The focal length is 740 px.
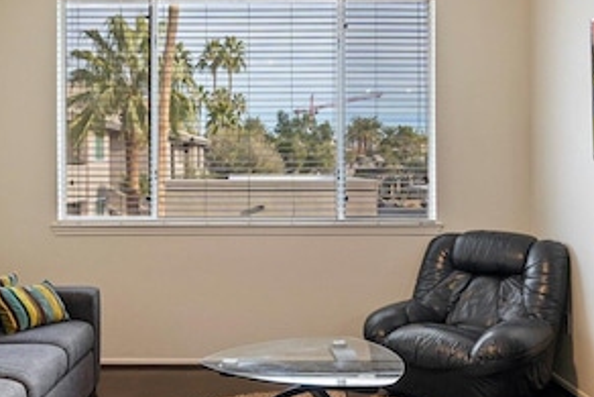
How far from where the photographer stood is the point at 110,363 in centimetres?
486

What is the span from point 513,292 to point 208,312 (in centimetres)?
192

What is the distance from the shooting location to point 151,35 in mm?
4865

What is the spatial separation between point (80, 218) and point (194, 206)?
0.76 m

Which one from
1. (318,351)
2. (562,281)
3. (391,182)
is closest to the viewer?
(318,351)

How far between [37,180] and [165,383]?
1587mm

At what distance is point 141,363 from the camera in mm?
4865

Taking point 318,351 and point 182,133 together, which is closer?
point 318,351

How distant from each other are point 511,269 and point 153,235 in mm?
2260

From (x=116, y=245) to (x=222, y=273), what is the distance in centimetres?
72

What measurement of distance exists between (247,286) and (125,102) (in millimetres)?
1468

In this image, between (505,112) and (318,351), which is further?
(505,112)

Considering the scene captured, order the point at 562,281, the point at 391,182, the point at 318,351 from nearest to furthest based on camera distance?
the point at 318,351 < the point at 562,281 < the point at 391,182

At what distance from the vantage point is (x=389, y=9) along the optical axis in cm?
493

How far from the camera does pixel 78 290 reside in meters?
4.22

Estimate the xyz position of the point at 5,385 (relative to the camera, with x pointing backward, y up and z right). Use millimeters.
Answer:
(-2924, -746, -1168)

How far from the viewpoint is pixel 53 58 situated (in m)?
4.81

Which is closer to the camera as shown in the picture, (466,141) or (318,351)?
(318,351)

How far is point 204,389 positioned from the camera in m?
4.36

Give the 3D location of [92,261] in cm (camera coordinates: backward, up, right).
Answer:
(-483, -41, -136)

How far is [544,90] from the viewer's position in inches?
183

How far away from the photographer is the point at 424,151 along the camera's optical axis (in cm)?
499

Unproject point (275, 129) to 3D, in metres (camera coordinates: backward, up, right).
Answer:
(-4.92, 0.47, -0.15)
